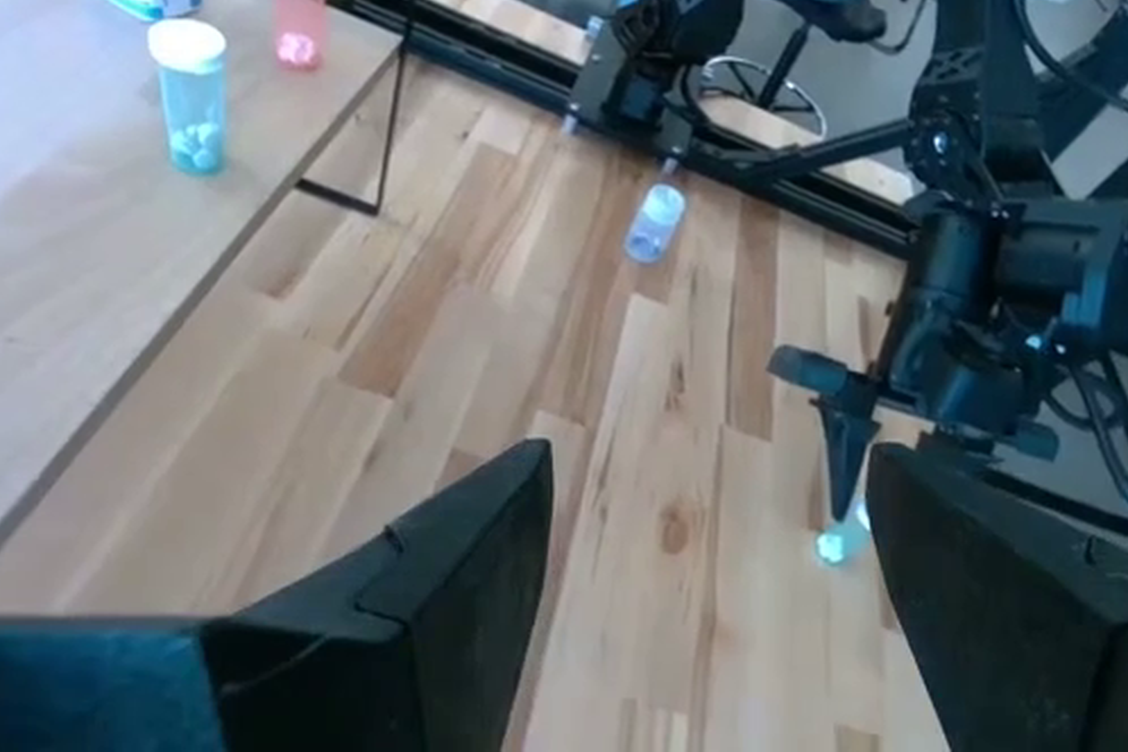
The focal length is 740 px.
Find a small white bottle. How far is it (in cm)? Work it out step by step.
Pixel: (660, 211)
Edges: (636, 261), (673, 188)
Size in the image = √((673 - 636)² + (261 - 188)²) = 82 px
Physical size ≈ 7.1 cm
Distance from the camera = focal length × physical size / size in the image = 740 × 7.1 / 82 = 64.1 cm
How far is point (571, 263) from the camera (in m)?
0.594
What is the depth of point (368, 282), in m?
0.509
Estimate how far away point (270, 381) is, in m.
0.438
